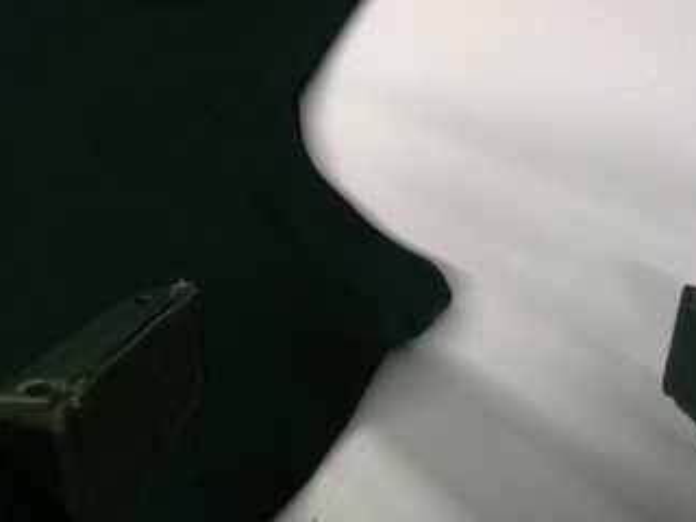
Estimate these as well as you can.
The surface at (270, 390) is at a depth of 5.0 inches.
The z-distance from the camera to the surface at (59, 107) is 8.0 inches.
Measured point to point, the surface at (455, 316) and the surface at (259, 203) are 2.8 inches apart.
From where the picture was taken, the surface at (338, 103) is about 6.4 inches away.
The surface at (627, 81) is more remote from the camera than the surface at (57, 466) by 3.1 inches.
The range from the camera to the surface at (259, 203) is 5.9 inches.
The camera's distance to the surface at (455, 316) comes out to 4.8 inches.
